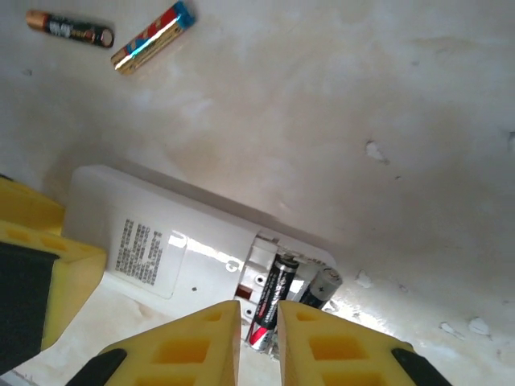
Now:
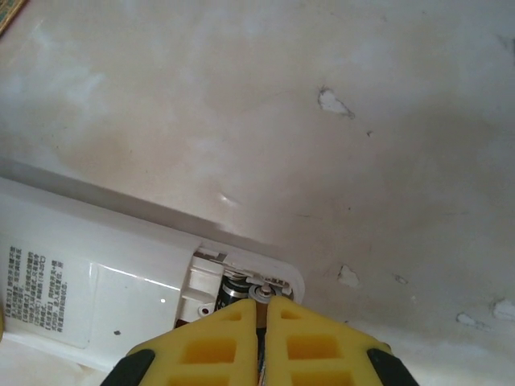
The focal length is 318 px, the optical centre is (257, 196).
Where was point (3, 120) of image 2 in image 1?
[130, 118]
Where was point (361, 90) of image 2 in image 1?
[397, 146]
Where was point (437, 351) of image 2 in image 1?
[421, 348]
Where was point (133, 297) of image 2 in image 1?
[207, 264]
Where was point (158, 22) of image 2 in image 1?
[260, 72]
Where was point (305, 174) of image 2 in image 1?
[346, 198]
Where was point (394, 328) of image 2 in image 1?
[392, 325]
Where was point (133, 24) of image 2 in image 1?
[242, 70]
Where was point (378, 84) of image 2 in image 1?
[410, 145]
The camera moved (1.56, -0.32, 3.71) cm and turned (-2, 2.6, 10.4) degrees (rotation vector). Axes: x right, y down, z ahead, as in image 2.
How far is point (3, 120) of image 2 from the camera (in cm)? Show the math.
Match in image 1: (130, 118)
Lens distortion: small
With the camera's turn undone = (130, 118) rotated by (2, -2.6, -10.4) degrees = (98, 131)
Disparity in x = 98 − 3 = 95 px
Pixels from centre = 98 − 257 = -159 px
Depth = (focal length × move right − pixels from centre × move ahead) ÷ disparity = (318 × 1.56 − (-159) × 3.71) ÷ 95 = (496.08 − (-589.89)) ÷ 95 = 1085.97 ÷ 95 = 11.4 cm
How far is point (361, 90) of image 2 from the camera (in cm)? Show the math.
Match in image 1: (397, 146)
Lens distortion: small
With the camera's turn undone = (397, 146) rotated by (2, -2.6, -10.4) degrees = (369, 113)
Disparity in y = 113 − 90 = 23 px
Pixels from centre = 113 − 196 = -83 px
Depth = (focal length × move down − pixels from centre × move ahead) ÷ disparity = (318 × (-0.32) − (-83) × 3.71) ÷ 23 = (-101.76 − (-307.93)) ÷ 23 = 206.17 ÷ 23 = 9.0 cm
